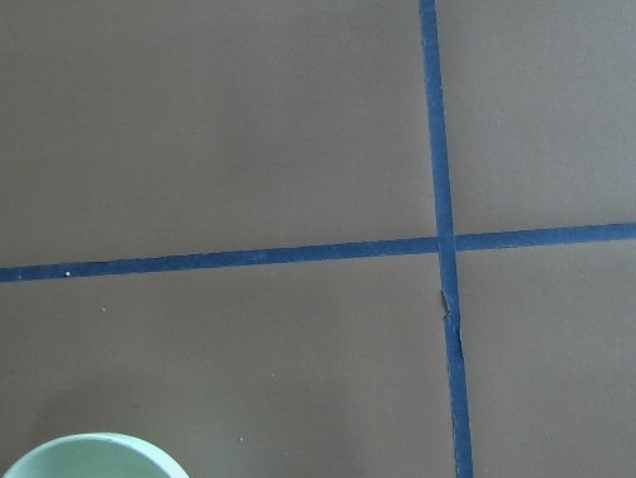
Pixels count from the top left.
Question: How far away from the viewer does the surface at [586, 435] sit?
1. 16.8 centimetres
2. 35.7 centimetres
3. 76.1 centimetres
Answer: 2. 35.7 centimetres

Question: Give me the depth of the surface at [200, 282].
1. 77.0 centimetres
2. 38.4 centimetres
Answer: 2. 38.4 centimetres

Question: Give me the depth of the surface at [564, 398].
1. 35.9 centimetres
2. 59.1 centimetres
3. 21.8 centimetres
Answer: 1. 35.9 centimetres

Question: Looking at this photo, what's the depth of the surface at [580, 355]?
1. 20.3 centimetres
2. 113.2 centimetres
3. 63.8 centimetres
4. 36.0 centimetres
Answer: 4. 36.0 centimetres

Question: I'd like the distance from the camera to the surface at [187, 352].
1. 56.9 centimetres
2. 38.2 centimetres
Answer: 2. 38.2 centimetres

Question: How much distance separates the camera from the surface at [618, 417]?
1. 35.6 centimetres
2. 17.9 centimetres
Answer: 1. 35.6 centimetres

Question: Camera-to-surface at [363, 373] range?
1. 18.9 centimetres
2. 37.1 centimetres
Answer: 2. 37.1 centimetres

